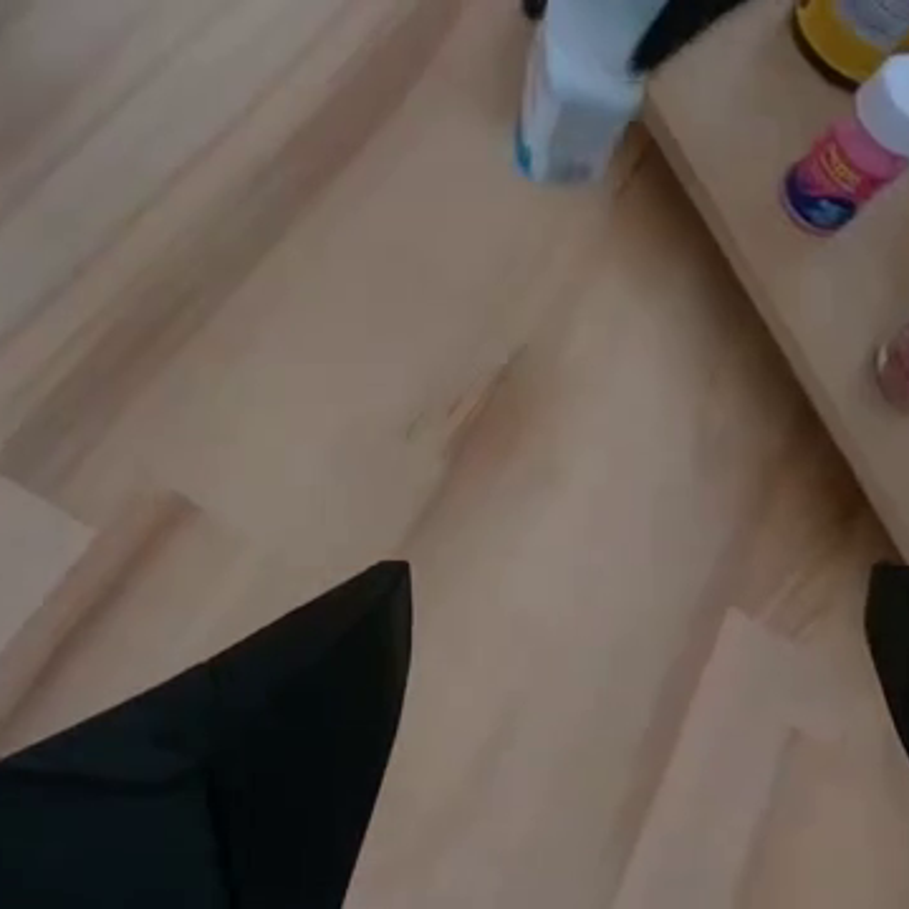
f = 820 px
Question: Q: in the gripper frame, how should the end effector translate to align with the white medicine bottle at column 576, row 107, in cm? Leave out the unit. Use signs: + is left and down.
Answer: 1.0, -7.5

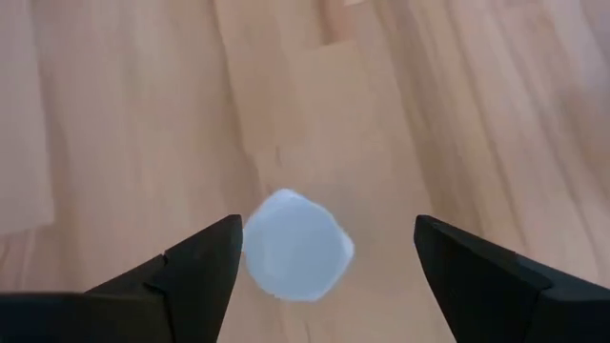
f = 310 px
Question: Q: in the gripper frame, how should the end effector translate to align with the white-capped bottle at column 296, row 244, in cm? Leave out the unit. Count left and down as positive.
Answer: 1.3, 1.7

